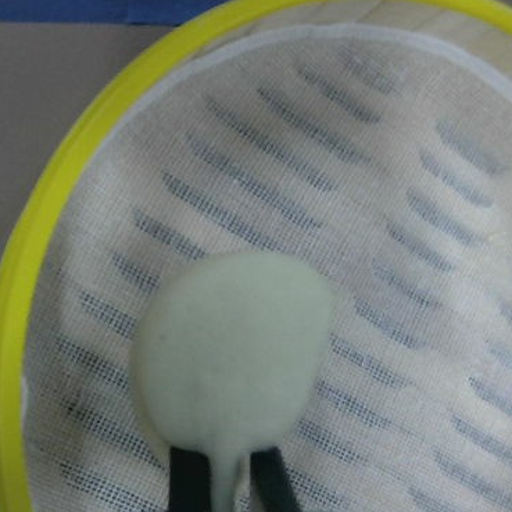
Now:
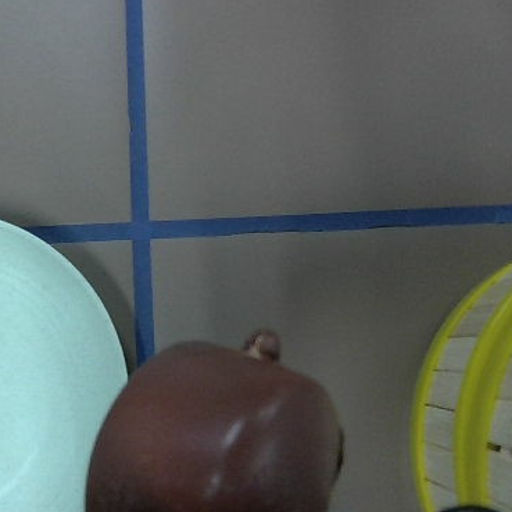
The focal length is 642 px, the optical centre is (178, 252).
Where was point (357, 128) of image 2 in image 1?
out of view
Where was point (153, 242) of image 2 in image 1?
out of view
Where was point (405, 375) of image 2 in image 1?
out of view
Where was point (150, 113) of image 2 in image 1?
out of view
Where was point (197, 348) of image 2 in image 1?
moved
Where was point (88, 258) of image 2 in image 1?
out of view
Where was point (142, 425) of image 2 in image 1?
moved
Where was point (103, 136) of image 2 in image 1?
out of view
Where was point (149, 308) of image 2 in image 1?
out of view
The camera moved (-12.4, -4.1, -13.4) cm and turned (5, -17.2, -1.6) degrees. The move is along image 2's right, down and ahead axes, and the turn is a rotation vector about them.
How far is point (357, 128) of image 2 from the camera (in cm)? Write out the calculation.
Match in image 1: out of view, so can't triangulate
Estimated depth ≈ 35.6 cm
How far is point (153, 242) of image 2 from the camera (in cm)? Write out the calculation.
Match in image 1: out of view, so can't triangulate
Estimated depth ≈ 35.0 cm
